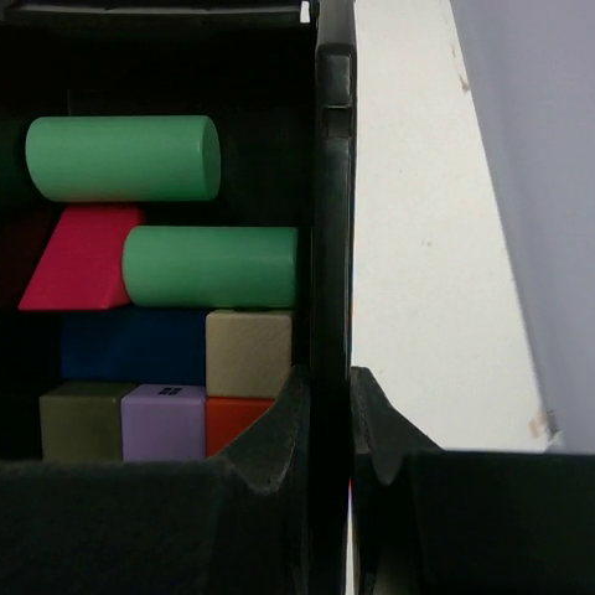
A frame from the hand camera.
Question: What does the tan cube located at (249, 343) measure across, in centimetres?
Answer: Around 2.8 cm, I'd say.

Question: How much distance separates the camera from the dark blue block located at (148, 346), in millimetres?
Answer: 176 mm from the camera.

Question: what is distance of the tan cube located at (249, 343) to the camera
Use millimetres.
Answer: Close to 163 mm.

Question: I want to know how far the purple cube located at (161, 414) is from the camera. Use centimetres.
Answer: Looks like 16.0 cm.

